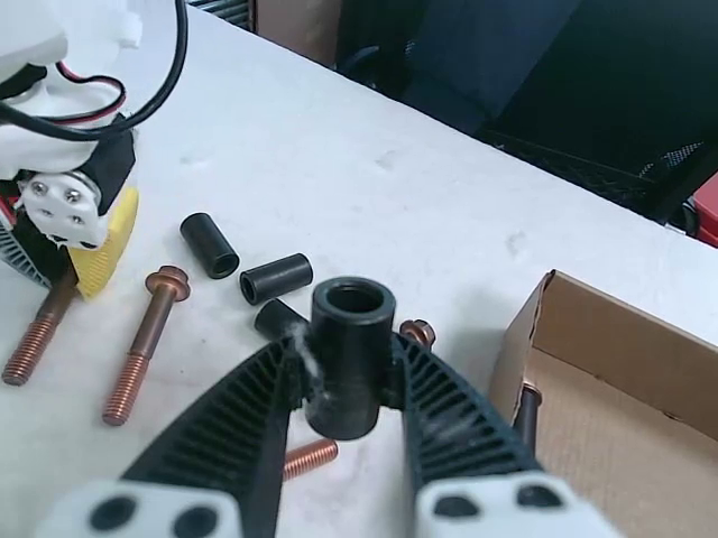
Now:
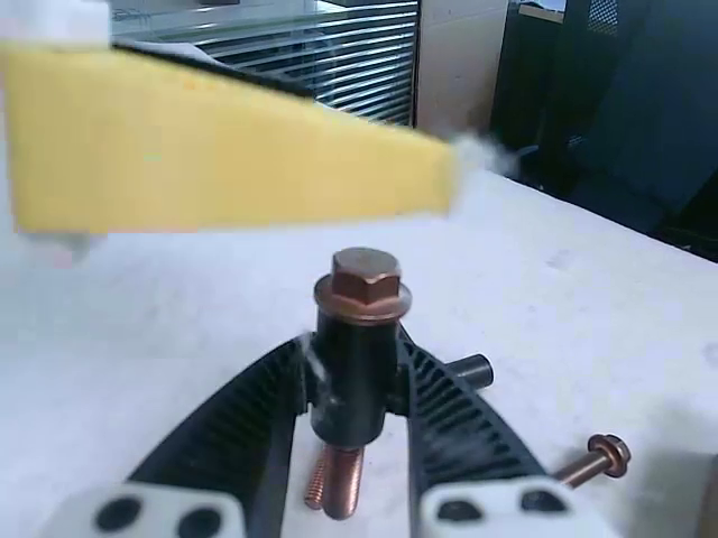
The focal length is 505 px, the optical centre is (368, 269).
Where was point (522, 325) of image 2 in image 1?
[346, 224]
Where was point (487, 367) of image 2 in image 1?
[306, 265]
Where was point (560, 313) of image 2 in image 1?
[383, 211]
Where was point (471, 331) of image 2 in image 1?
[294, 231]
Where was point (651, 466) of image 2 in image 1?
[453, 345]
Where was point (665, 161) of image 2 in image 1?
[487, 63]
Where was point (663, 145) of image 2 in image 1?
[485, 46]
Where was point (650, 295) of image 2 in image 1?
[466, 192]
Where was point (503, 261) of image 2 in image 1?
[331, 161]
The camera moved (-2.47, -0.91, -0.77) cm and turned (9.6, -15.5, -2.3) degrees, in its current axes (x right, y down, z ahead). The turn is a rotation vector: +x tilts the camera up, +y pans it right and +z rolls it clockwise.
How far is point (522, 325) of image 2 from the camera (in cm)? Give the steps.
Same point in image 1: (346, 224)
Lens distortion: small
Without the rotation = (346, 224) rotated by (-9.6, 15.5, 2.3) degrees = (485, 311)
Shift in x = 485 - 522 = -37 px
Pixels from centre = 485 - 368 = 117 px
Depth = (focal length · move right - pixels from centre · move ahead) / shift = (505 · (-2.47) - 117 · (-0.77)) / (-37) = (-1247.35 - (-90.09)) / (-37) = -1157.26 / (-37) = 31.3 cm
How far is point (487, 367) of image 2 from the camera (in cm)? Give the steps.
Same point in image 1: (306, 265)
Lens distortion: small
Without the rotation = (306, 265) rotated by (-9.6, 15.5, 2.3) degrees = (442, 351)
Shift in x = 442 - 487 = -45 px
Pixels from centre = 442 - 368 = 74 px
Depth = (focal length · move right - pixels from centre · move ahead) / shift = (505 · (-2.47) - 74 · (-0.77)) / (-45) = (-1247.35 - (-56.98)) / (-45) = -1190.37 / (-45) = 26.5 cm
